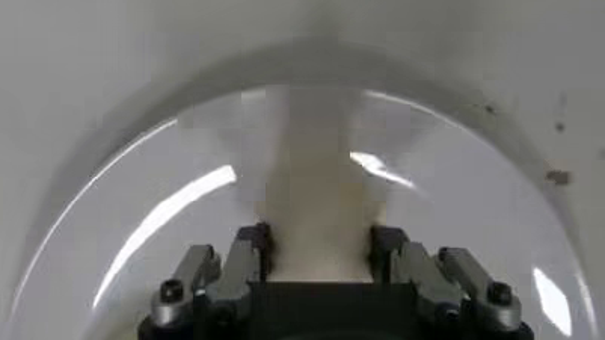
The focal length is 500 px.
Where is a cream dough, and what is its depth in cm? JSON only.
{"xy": [319, 216], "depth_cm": 27.8}
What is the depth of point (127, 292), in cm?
27.0
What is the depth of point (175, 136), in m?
0.257
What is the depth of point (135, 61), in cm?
27.6
